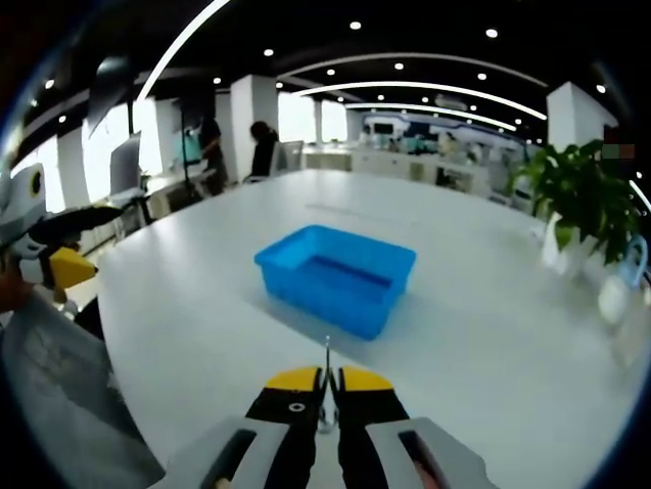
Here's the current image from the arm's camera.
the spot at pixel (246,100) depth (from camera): 299cm
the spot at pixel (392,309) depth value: 25cm
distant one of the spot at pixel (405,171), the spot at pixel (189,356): The spot at pixel (405,171)
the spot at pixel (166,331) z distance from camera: 20cm
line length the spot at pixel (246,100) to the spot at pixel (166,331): 400cm
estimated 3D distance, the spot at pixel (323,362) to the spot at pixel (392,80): 503cm
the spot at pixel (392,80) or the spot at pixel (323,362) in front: The spot at pixel (323,362)
